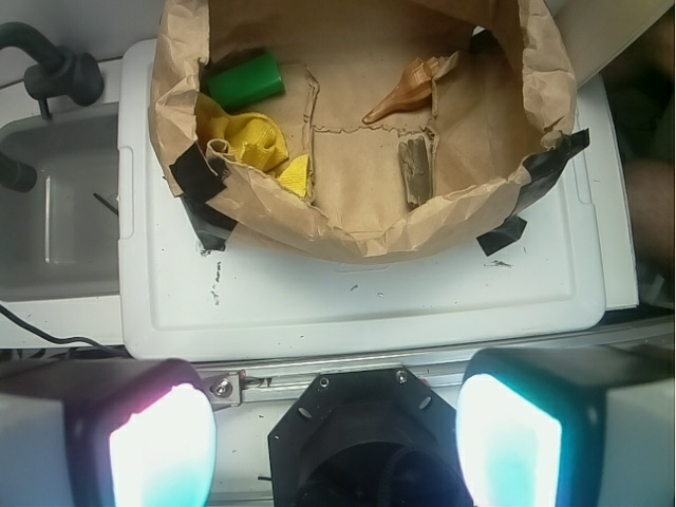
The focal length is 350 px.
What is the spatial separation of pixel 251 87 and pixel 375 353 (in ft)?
0.812

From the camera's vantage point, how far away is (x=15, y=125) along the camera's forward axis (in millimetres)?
321

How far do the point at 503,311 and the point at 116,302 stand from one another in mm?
335

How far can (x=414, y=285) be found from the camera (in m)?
0.293

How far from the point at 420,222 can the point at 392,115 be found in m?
0.161

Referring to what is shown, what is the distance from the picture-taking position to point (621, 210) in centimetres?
29.5

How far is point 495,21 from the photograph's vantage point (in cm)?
22.9

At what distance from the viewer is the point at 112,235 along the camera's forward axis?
308 millimetres

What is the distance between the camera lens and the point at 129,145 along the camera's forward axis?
0.309 metres

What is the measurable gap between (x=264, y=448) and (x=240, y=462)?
0.024m

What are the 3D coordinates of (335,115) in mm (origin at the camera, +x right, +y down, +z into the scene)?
(12, -127, 307)

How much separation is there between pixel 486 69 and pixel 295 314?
266 mm

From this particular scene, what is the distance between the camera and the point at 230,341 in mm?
292

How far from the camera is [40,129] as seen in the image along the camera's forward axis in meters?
0.320

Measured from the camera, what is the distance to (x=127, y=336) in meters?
0.294

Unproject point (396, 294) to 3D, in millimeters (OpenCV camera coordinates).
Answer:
(63, 30, 293)

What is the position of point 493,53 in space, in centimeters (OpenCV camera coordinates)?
(14.6, -17.4, 28.0)

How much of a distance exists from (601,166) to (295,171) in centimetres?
27.8
